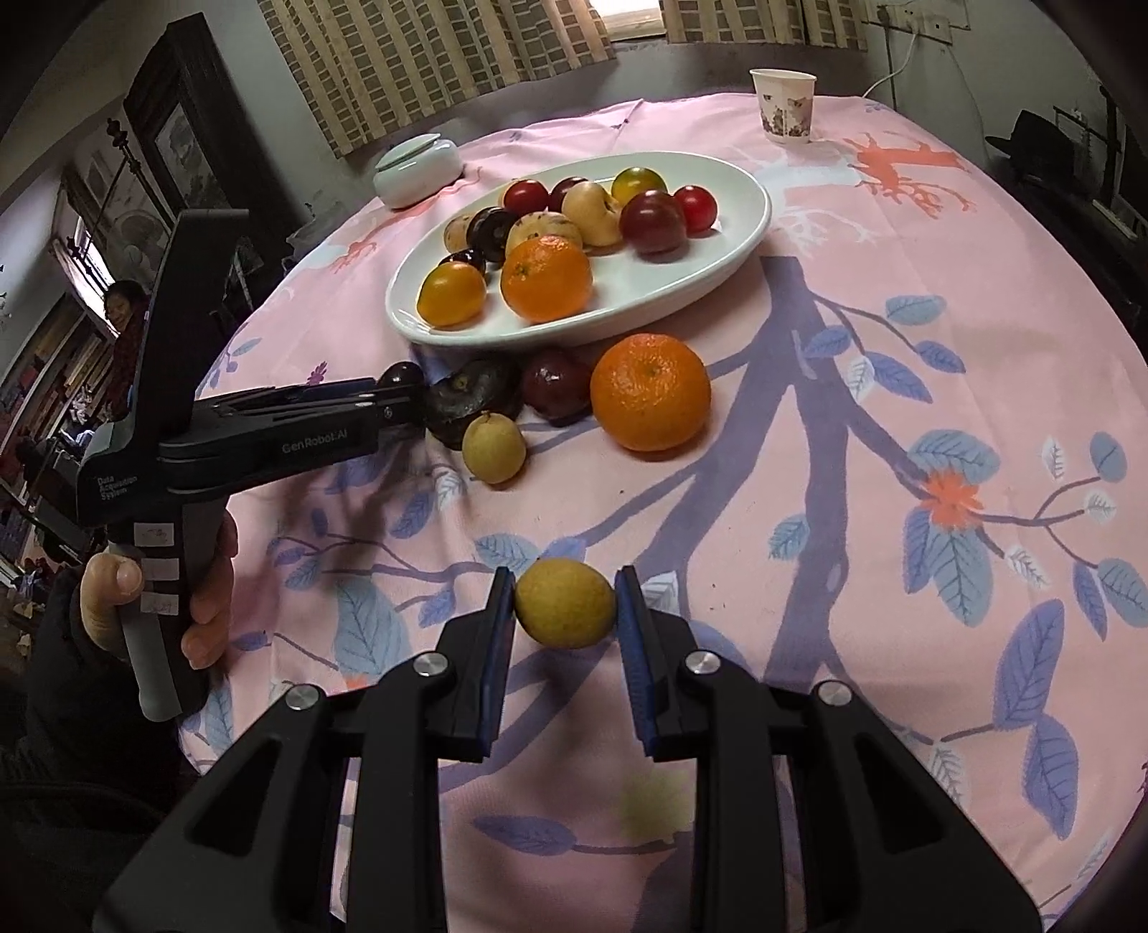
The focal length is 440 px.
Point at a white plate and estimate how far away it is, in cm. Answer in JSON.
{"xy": [623, 273], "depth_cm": 23.7}
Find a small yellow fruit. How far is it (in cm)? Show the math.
Location: (564, 603)
Edges: (565, 558), (565, 648)
Span in the image = 648 - 558 = 90 px
Real span ≈ 2.4 cm
Depth = focal length × real span / span in the image = 440 × 2.4 / 90 = 11.7 cm
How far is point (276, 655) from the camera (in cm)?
15.7
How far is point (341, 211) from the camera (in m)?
0.98
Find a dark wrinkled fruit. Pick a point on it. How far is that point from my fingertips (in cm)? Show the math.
Where the fingertips would meet: pixel (571, 591), depth ≈ 12.9 cm
Dark wrinkled fruit: pixel (488, 383), depth ≈ 19.0 cm
Ahead = object depth - fingertip depth = 19.0 - 12.9 = 6.1 cm
Right of the fingertips ≈ -3.6 cm
Down from the fingertips ≈ -7.4 cm
Straight-line distance = √(ahead² + right² + down²) = √(6.1² + (-3.6)² + (-7.4)²) = 10.2 cm
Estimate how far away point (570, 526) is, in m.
0.16
